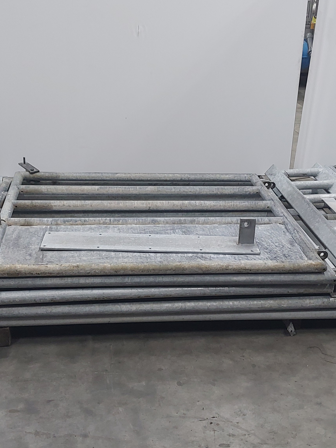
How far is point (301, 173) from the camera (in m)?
4.413
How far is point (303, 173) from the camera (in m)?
4.413
